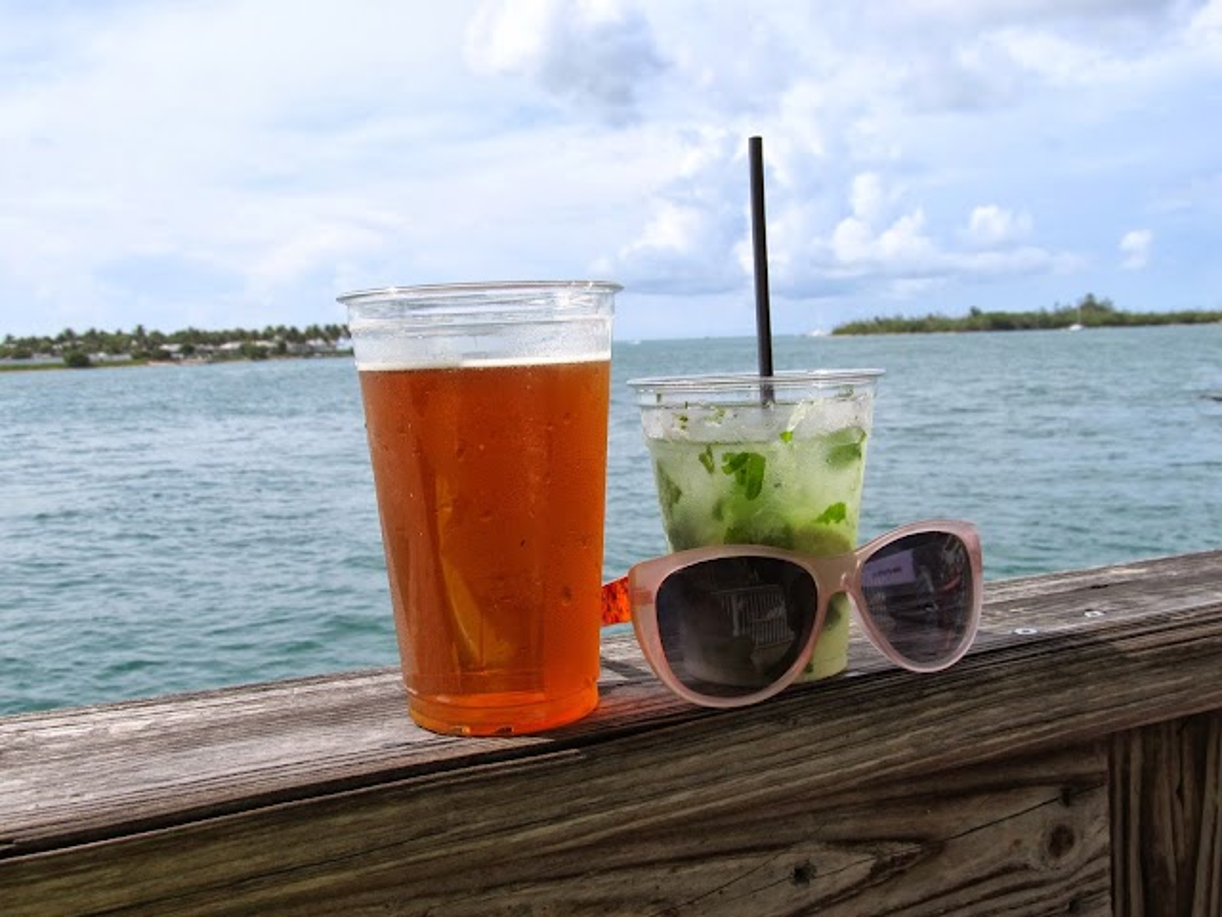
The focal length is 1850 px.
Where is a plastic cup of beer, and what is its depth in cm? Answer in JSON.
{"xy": [489, 491], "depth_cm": 59.9}
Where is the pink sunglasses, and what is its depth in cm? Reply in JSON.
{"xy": [787, 604], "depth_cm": 64.2}
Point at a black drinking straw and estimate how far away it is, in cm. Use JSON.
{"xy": [760, 260], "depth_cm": 69.1}
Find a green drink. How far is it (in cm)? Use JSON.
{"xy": [764, 469], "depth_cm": 64.3}
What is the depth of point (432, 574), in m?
0.607
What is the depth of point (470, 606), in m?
0.606
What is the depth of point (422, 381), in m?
0.599
